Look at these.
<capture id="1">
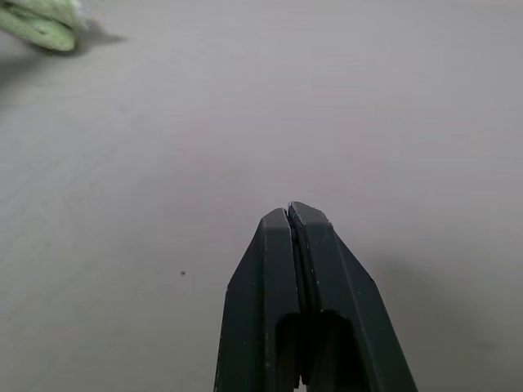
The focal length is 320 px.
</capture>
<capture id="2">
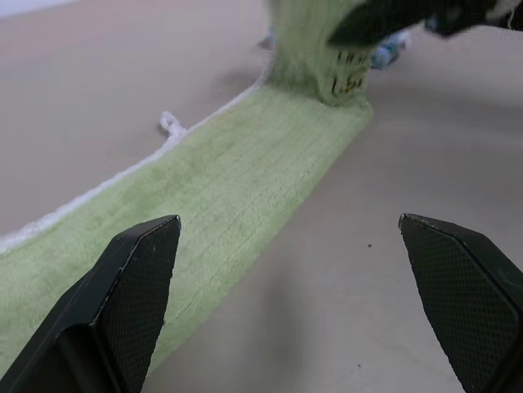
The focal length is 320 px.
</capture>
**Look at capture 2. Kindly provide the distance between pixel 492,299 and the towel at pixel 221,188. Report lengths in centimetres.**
~16.3cm

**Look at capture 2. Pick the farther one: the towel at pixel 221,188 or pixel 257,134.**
pixel 257,134

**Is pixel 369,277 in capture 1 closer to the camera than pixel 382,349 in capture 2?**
yes

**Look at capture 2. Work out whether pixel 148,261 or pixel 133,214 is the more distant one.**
pixel 133,214

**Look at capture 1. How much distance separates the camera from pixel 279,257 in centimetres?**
~6.8cm

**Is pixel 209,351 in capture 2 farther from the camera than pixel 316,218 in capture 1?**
yes

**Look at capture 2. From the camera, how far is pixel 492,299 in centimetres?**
~6.2cm

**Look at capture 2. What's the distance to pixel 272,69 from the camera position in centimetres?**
~30.8cm

